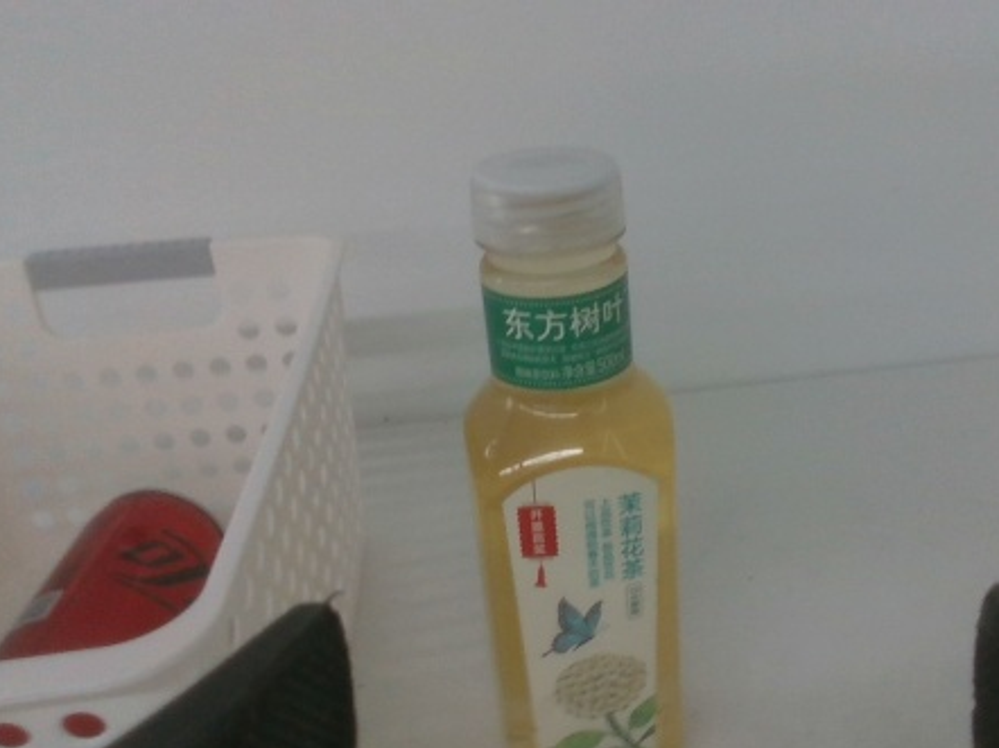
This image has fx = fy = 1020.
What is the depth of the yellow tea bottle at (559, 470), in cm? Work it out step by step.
Physical span ~ 5.6 cm
Endpoints: (472, 475), (673, 464)
Apparent span = sqrt((673 - 472)**2 + (475 - 464)**2) = 201 px
Distance = focal length * physical span / apparent span = 1020 * 5.6 / 201 = 28.4 cm
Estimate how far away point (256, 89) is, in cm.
48.0
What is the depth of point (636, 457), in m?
0.282
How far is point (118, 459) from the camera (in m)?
0.452
